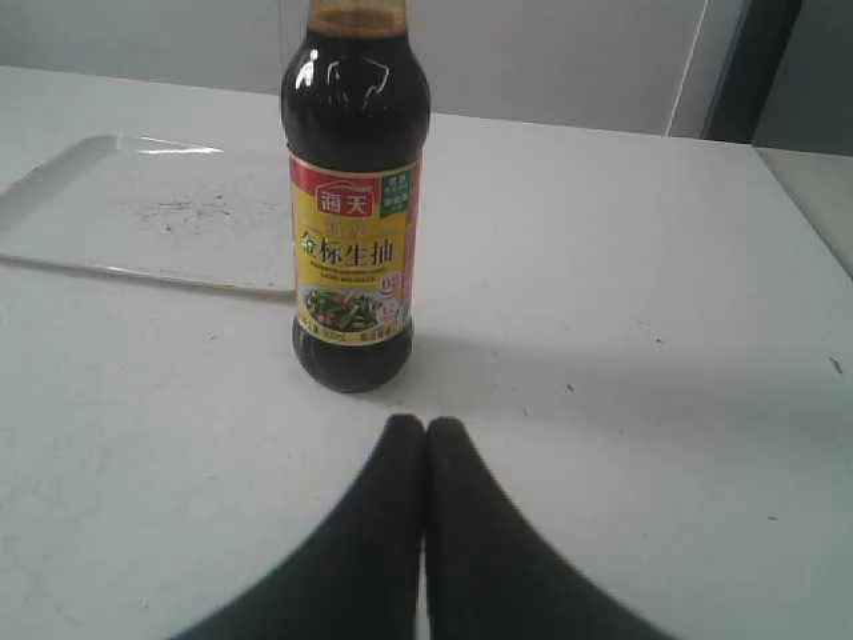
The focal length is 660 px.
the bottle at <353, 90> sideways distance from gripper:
left: 25 mm
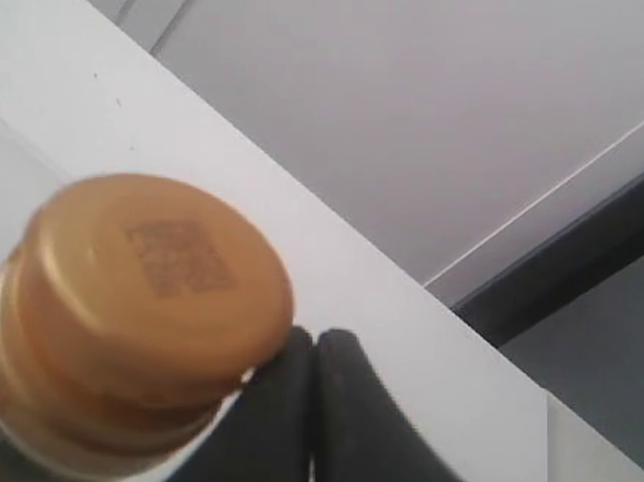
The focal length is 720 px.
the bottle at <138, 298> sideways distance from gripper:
left: 23 mm
